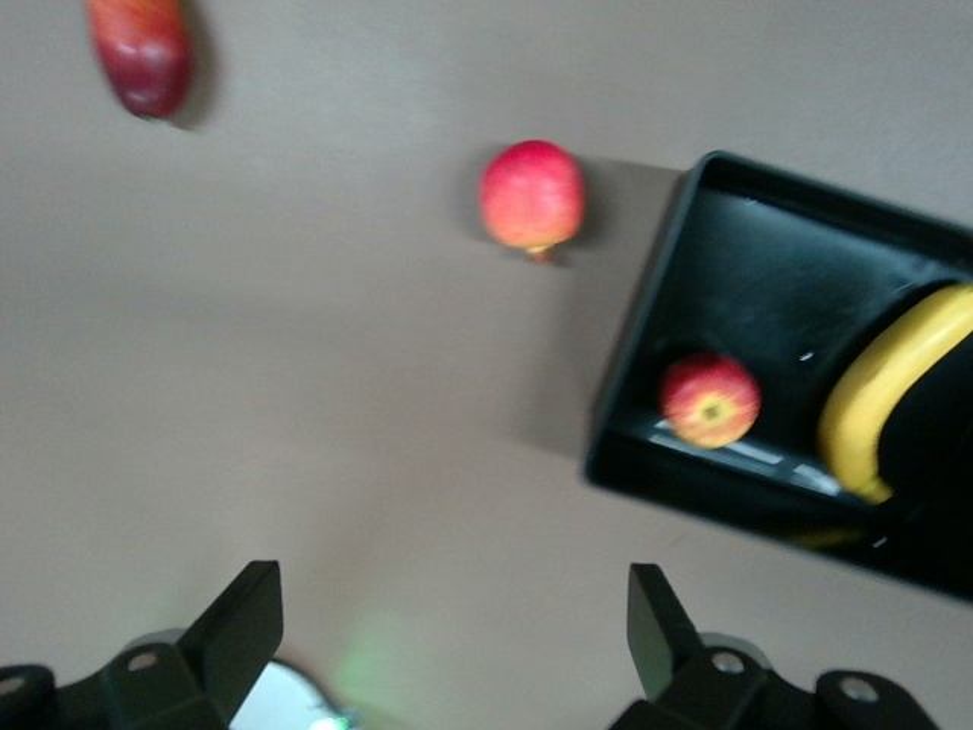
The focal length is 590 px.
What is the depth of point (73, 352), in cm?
55.9
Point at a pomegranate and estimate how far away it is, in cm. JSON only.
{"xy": [534, 195], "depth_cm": 40.1}
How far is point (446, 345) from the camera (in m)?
0.52
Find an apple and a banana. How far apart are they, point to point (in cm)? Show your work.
Apple: pixel (709, 402), depth ≈ 43.7 cm
Banana: pixel (897, 390), depth ≈ 44.3 cm
Offset across the image ≈ 14.7 cm
Depth offset = 44.3 − 43.7 = 0.6 cm
Distance = √(offset across the image² + depth offset²) = √(14.7² + 0.6²) = 14.7 cm
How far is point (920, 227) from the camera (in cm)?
37.8
